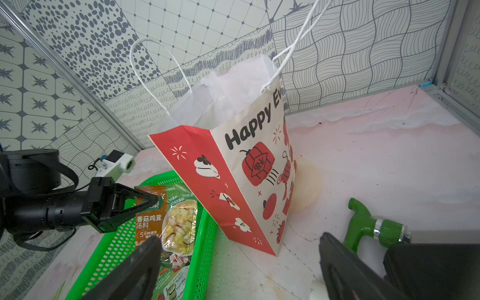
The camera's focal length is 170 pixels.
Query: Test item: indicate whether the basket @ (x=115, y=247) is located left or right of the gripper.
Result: left
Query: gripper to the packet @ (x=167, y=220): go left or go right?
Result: left
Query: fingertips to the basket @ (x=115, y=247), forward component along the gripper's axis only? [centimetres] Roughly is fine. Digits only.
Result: 18
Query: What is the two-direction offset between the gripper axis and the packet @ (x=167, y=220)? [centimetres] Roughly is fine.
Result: left: 14; down: 18
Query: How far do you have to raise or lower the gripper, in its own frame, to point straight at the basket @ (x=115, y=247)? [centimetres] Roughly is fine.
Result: down: 27
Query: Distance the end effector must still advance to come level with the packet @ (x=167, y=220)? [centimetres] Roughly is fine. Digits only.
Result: 17
